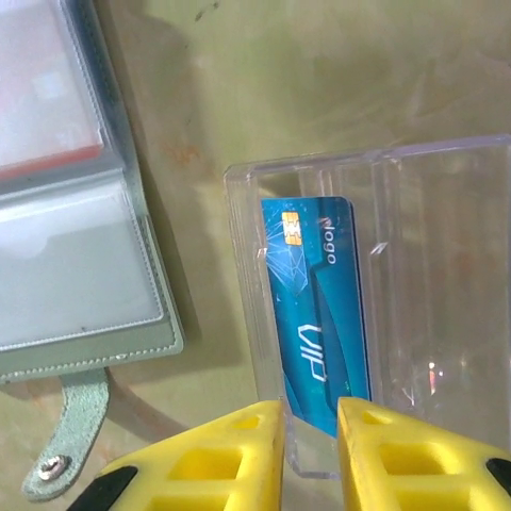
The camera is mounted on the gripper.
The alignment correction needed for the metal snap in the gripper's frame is 3.8 in left and 2.5 in down.
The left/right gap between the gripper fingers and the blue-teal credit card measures 0.1 in right.
